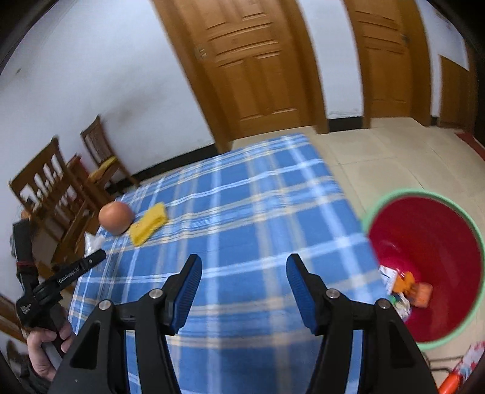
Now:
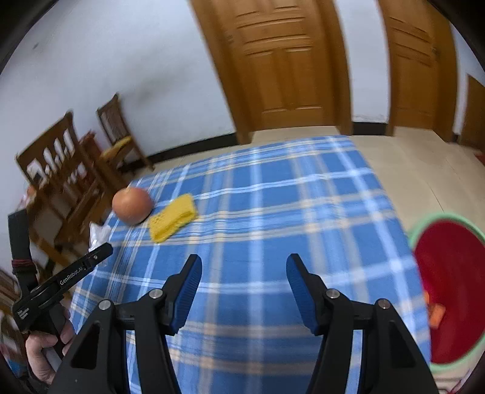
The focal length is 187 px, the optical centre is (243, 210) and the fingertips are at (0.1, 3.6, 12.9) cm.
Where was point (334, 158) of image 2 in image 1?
[286, 155]
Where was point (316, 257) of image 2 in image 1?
[262, 242]
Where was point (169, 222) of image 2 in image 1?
[145, 227]
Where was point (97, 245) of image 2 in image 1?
[92, 251]
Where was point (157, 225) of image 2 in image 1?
[136, 231]
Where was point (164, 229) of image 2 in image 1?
[141, 234]
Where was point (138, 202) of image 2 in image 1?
[120, 214]
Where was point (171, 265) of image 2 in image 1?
[147, 263]
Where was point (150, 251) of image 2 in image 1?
[132, 254]
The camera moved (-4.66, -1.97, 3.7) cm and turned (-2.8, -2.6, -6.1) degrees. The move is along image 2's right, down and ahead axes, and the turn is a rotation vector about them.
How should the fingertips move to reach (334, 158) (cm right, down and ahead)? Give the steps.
Match in image 1: (286, 155)
Lens distortion: too large to triangulate
Depth ≈ 27.1 cm
Right of the camera ≈ 15.0 cm
Down from the camera ≈ -8.6 cm
From the fingertips = (right, down, depth) - fingertips = (15.0, -8.6, 27.1) - (0.1, 3.6, 12.9) = (14.9, -12.2, 14.2) cm
If I closed now, would that point be between the fingertips? no
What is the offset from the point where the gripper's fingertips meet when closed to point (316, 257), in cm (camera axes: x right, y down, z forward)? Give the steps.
Match in image 1: (262, 242)
Lens distortion: too large to triangulate
Depth ≈ 18.0 cm
Right of the camera ≈ 7.6 cm
Down from the camera ≈ 4.9 cm
From the fingertips = (right, down, depth) - fingertips = (7.6, 4.9, 18.0) - (0.1, 3.6, 12.9) = (7.5, 1.3, 5.1) cm
If I closed now, would that point be between the fingertips? no
